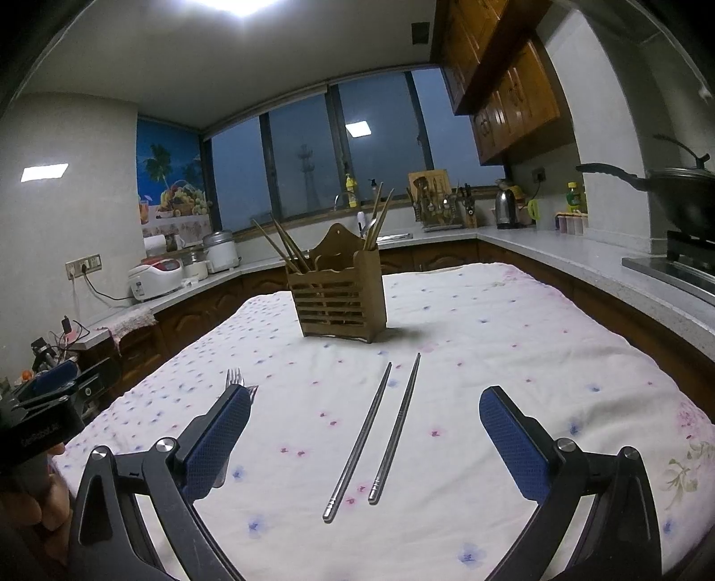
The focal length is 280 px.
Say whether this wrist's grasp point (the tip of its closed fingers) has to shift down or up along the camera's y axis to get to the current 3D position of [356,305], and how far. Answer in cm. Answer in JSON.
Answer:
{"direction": "up", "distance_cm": 3.8}

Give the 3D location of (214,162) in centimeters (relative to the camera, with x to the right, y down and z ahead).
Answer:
(-146.0, -141.9, 214.4)

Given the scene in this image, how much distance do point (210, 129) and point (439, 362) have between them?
2.929 metres

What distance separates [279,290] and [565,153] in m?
1.850

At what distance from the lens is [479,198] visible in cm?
176.2

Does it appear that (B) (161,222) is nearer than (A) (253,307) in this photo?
No

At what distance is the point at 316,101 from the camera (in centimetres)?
187.6

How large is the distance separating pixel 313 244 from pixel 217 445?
208.9 centimetres

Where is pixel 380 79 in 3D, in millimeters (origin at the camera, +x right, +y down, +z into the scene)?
(149, -1929, 1745)

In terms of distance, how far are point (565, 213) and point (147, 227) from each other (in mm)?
2523

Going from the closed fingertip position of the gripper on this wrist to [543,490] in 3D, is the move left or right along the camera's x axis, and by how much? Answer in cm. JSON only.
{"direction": "right", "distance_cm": 5.0}

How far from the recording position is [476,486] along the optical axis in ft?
0.491

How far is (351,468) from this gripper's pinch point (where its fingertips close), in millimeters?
113

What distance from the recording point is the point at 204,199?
84.86 inches

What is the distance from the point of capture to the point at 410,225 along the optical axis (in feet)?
6.262

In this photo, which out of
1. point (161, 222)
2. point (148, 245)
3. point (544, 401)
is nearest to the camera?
point (544, 401)

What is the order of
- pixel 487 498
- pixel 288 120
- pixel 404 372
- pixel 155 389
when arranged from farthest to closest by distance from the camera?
1. pixel 288 120
2. pixel 155 389
3. pixel 404 372
4. pixel 487 498

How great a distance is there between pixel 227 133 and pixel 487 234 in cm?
247.6

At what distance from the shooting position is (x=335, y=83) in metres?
1.757

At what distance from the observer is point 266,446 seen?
22.7 cm

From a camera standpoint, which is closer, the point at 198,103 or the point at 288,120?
the point at 198,103

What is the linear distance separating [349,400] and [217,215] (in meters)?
2.617

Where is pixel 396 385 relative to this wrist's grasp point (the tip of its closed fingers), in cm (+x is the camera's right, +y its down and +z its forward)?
(3.6, 5.2, 16.9)

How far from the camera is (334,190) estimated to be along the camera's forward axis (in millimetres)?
2099

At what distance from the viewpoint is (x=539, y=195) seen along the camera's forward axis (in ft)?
4.671

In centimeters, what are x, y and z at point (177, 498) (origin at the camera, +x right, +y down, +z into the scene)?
(-4.4, 4.5, 4.1)

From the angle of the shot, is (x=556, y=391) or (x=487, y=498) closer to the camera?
(x=487, y=498)
